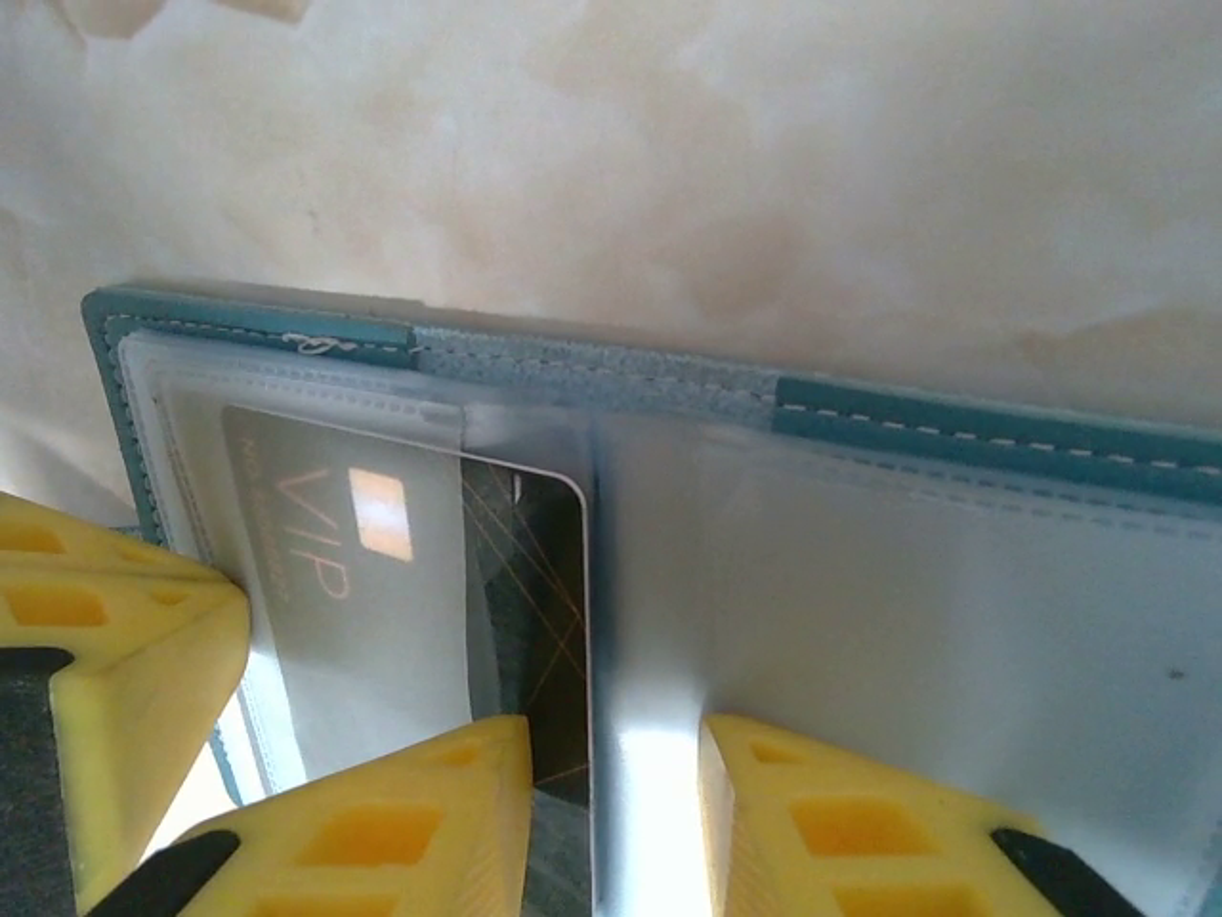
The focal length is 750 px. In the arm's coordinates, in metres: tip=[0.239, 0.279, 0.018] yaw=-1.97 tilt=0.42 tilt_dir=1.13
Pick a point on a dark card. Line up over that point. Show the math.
Dark card: pixel (545, 612)
Going straight down, the gripper lands at: (630, 726)
Error right in the picture ≈ -0.011 m
Error up in the picture ≈ 0.016 m
Picture right, in the arm's axes = (cos(yaw), sin(yaw)) = (cos(-1.97), sin(-1.97)) = (-0.389, -0.921)
Picture up, in the arm's axes = (-sin(yaw), cos(yaw)) = (0.921, -0.389)
Move = error right × picture right + error up × picture up = -0.011 × (-0.389, -0.921) + 0.016 × (0.921, -0.389) = (0.019, 0.004) m
Goal = tip + move = (0.239, 0.279) + (0.019, 0.004) = (0.258, 0.283) m
Length of the move = √(0.019² + 0.004²) = 0.019 m
Lined up before moving (within 0.02 m)? 0.019 < 0.02, so yes
